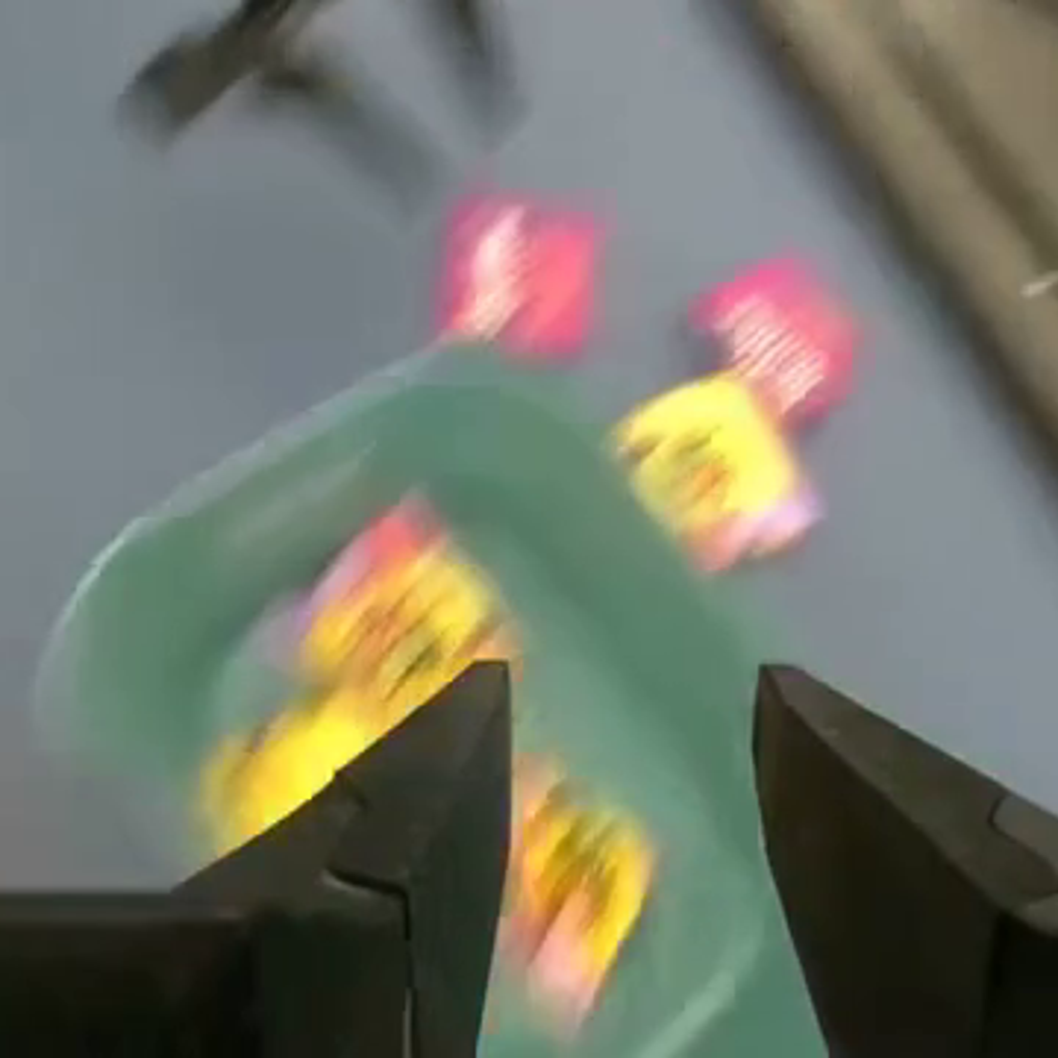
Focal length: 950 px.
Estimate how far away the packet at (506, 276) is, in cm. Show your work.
Actual span ≈ 7.4 cm
Edge pixels: (442, 268), (593, 287)
Span in the image = √((593 - 442)² + (287 - 268)²) = 152 px
Distance = focal length · actual span / span in the image = 950 · 7.4 / 152 = 46.2 cm
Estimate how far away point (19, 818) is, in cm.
34.7
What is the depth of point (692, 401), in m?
0.453
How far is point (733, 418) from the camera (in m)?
0.455
